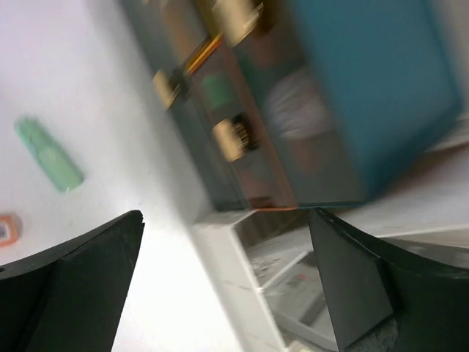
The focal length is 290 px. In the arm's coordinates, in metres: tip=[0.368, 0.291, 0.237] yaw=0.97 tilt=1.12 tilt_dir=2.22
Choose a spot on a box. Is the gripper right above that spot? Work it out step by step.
Box: at (302, 103)
Spot straight below the gripper: (128, 220)
Error right in the picture ≈ 0.072 m
Error up in the picture ≈ 0.081 m
Picture right, in the arm's axes = (cos(yaw), sin(yaw)) = (cos(0.97), sin(0.97)) = (0.565, 0.825)
Picture up, in the arm's axes = (-sin(yaw), cos(yaw)) = (-0.825, 0.565)
Move = error right × picture right + error up × picture up = 0.072 × (0.565, 0.825) + 0.081 × (-0.825, 0.565) = (-0.026, 0.105) m
Goal = tip + move = (0.368, 0.291) + (-0.026, 0.105) = (0.342, 0.396) m
Distance to move = √((-0.026)² + 0.105²) = 0.108 m
Lined up (within 0.02 m)? 0.108 ≥ 0.02, so no
